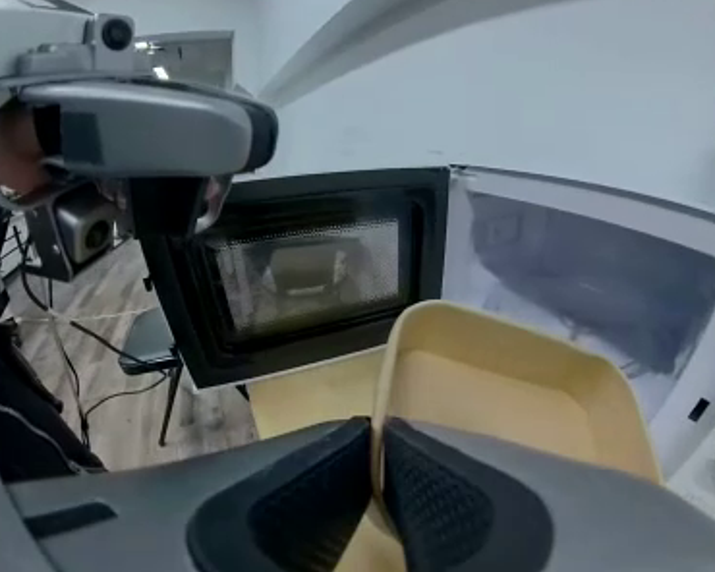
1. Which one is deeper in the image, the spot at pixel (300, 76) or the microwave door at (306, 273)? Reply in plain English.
It's the spot at pixel (300, 76).
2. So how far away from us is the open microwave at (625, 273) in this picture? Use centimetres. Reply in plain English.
38.3 centimeters or so.
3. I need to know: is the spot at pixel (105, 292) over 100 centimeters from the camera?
Yes.
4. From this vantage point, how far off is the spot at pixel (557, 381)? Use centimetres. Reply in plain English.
Close to 15.9 centimeters.
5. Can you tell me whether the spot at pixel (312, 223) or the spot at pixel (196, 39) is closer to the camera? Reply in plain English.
Should be the spot at pixel (312, 223).
